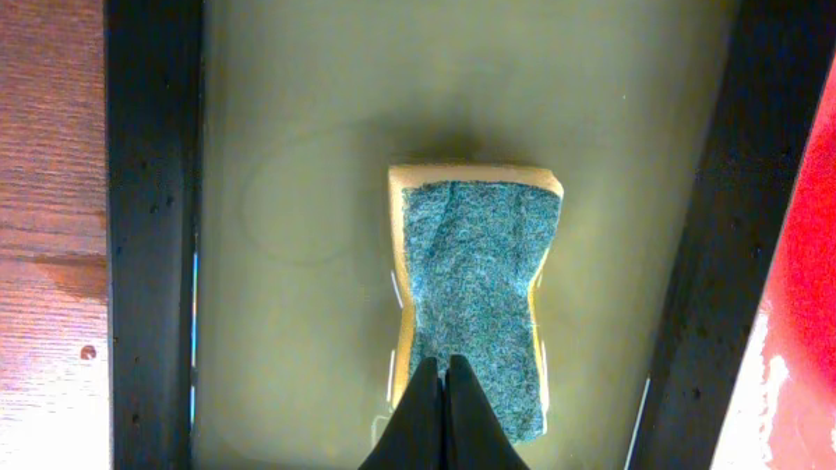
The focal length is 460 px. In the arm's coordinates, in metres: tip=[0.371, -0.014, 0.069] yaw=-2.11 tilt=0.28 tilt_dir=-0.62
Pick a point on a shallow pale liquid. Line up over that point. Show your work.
Shallow pale liquid: pixel (545, 67)
Where the gripper would land: (441, 298)
Offset right in the picture ≈ 0.035 m
Offset up in the picture ≈ 0.074 m
Picture right, in the arm's axes = (cos(yaw), sin(yaw)) = (cos(-2.11), sin(-2.11)) = (-0.513, -0.858)
Picture up, in the arm's axes = (-sin(yaw), cos(yaw)) = (0.858, -0.513)
Move = offset right × picture right + offset up × picture up = 0.035 × (-0.513, -0.858) + 0.074 × (0.858, -0.513) = (0.046, -0.068) m
Target = tip + move = (0.371, -0.014) + (0.046, -0.068) = (0.417, -0.082) m
Distance to move = √(0.046² + (-0.068)²) = 0.082 m
Lined up already (within 0.02 m)? 0.082 ≥ 0.02, so no
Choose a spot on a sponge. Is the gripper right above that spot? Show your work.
Sponge: pixel (472, 212)
Where the gripper would land: (441, 298)
Offset right in the picture ≈ 0.009 m
Offset up in the picture ≈ 0.028 m
Picture right, in the arm's axes = (cos(yaw), sin(yaw)) = (cos(-2.11), sin(-2.11)) = (-0.513, -0.858)
Picture up, in the arm's axes = (-sin(yaw), cos(yaw)) = (0.858, -0.513)
Move = offset right × picture right + offset up × picture up = 0.009 × (-0.513, -0.858) + 0.028 × (0.858, -0.513) = (0.019, -0.022) m
Target = tip + move = (0.371, -0.014) + (0.019, -0.022) = (0.390, -0.036) m
Distance to move = √(0.019² + (-0.022)²) = 0.029 m
Lined up (within 0.02 m)? 0.029 ≥ 0.02, so no
